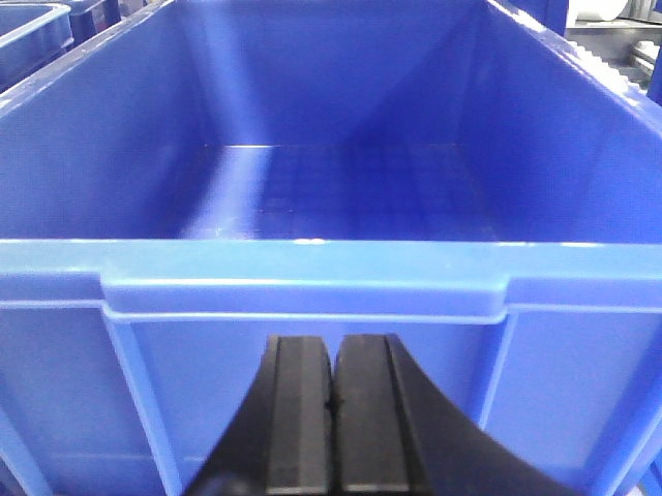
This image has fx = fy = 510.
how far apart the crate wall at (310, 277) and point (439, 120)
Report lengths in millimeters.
461 mm
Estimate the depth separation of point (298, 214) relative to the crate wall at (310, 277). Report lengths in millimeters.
319 mm
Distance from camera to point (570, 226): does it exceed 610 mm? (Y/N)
N
